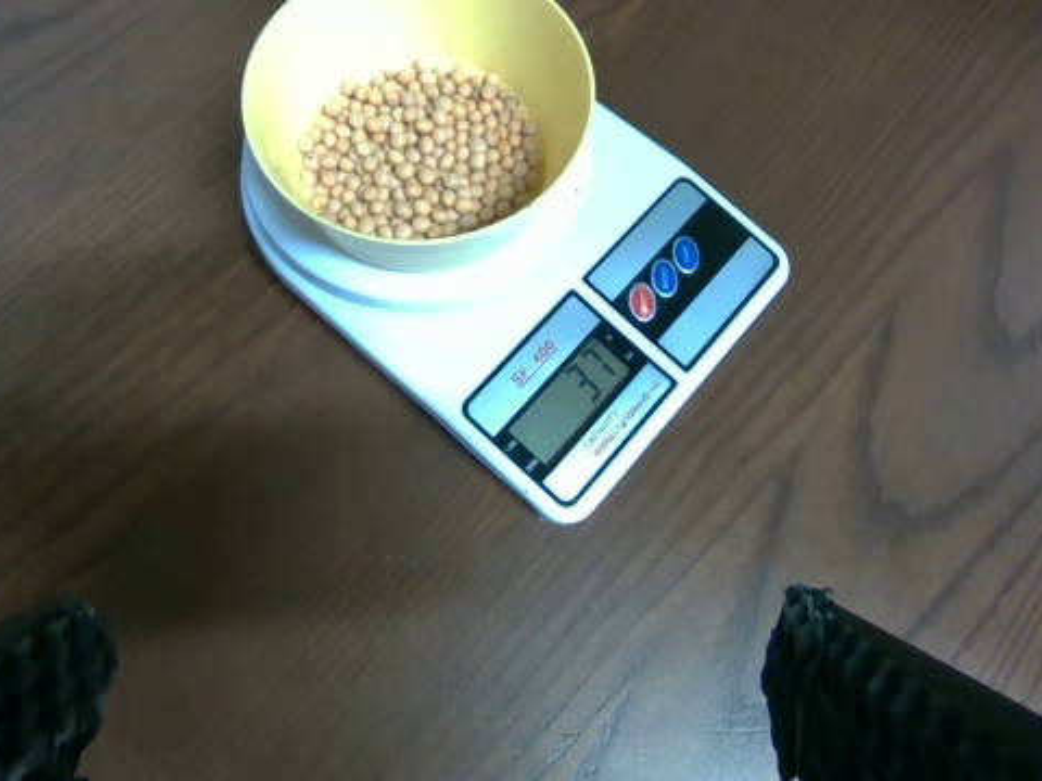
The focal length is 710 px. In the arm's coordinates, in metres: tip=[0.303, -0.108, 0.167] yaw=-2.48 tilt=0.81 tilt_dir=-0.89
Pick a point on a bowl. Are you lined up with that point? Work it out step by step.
Bowl: pixel (331, 42)
Going straight down, the gripper lands at: (449, 649)
Error right in the picture ≈ -0.045 m
Error up in the picture ≈ 0.215 m
Picture right, in the arm's axes = (cos(yaw), sin(yaw)) = (cos(-2.48), sin(-2.48)) = (-0.789, -0.614)
Picture up, in the arm's axes = (-sin(yaw), cos(yaw)) = (0.614, -0.789)
Move = error right × picture right + error up × picture up = -0.045 × (-0.789, -0.614) + 0.215 × (0.614, -0.789) = (0.168, -0.142) m
Target = tip + move = (0.303, -0.108) + (0.168, -0.142) = (0.471, -0.250) m
Distance to move = √(0.168² + (-0.142)²) = 0.220 m
Lined up (within 0.02 m)? 0.220 ≥ 0.02, so no
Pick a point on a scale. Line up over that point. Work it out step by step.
Scale: pixel (552, 343)
Going straight down, the gripper lands at: (449, 649)
Error right in the picture ≈ 0.040 m
Error up in the picture ≈ 0.111 m
Picture right, in the arm's axes = (cos(yaw), sin(yaw)) = (cos(-2.48), sin(-2.48)) = (-0.789, -0.614)
Picture up, in the arm's axes = (-sin(yaw), cos(yaw)) = (0.614, -0.789)
Move = error right × picture right + error up × picture up = 0.040 × (-0.789, -0.614) + 0.111 × (0.614, -0.789) = (0.037, -0.112) m
Target = tip + move = (0.303, -0.108) + (0.037, -0.112) = (0.340, -0.220) m
Distance to move = √(0.037² + (-0.112)²) = 0.118 m
Lined up to begin with (within 0.02 m)? 0.118 ≥ 0.02, so no
